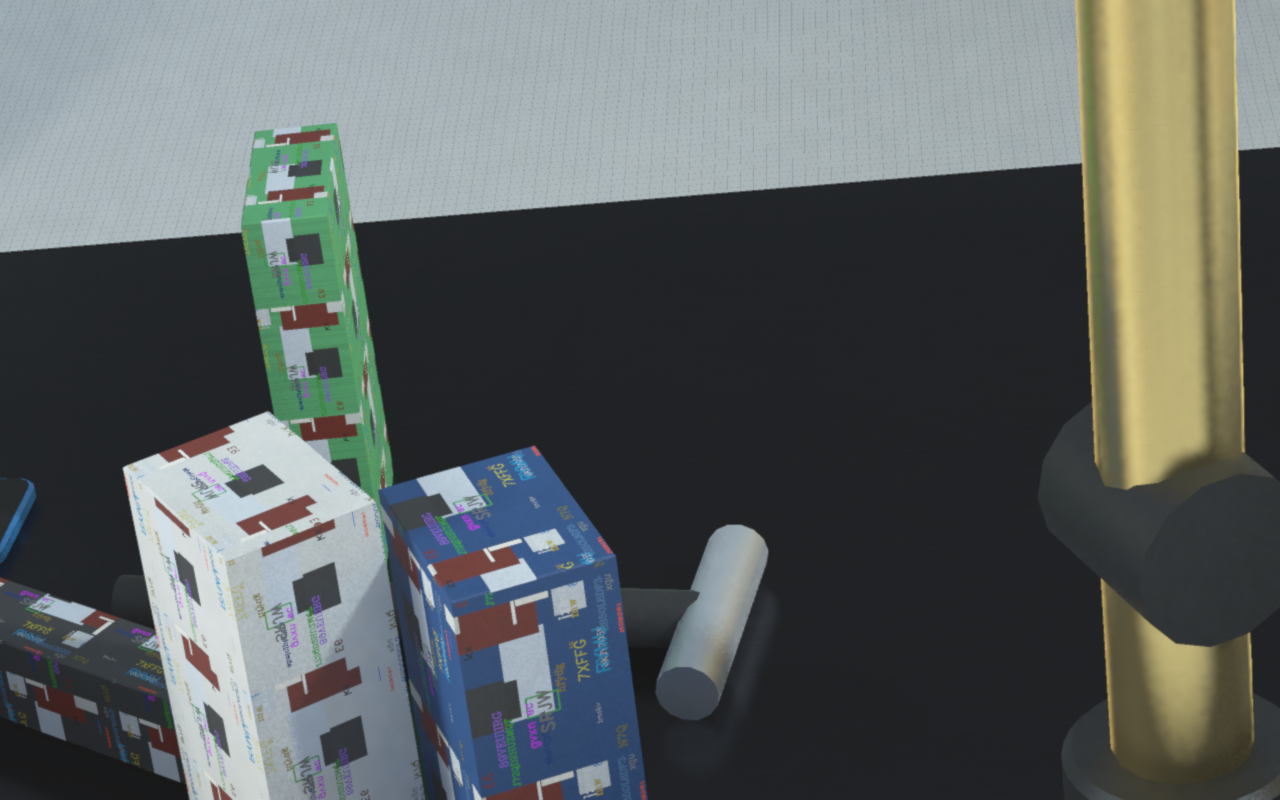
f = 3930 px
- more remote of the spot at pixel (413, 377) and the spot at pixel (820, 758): the spot at pixel (413, 377)
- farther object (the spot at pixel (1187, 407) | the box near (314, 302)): the box near (314, 302)
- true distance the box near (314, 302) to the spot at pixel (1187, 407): 0.43 m
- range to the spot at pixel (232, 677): 1.50 m
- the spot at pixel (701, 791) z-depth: 1.59 m
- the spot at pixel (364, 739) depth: 1.52 m
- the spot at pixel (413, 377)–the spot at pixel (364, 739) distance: 0.41 m
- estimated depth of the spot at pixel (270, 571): 1.47 m
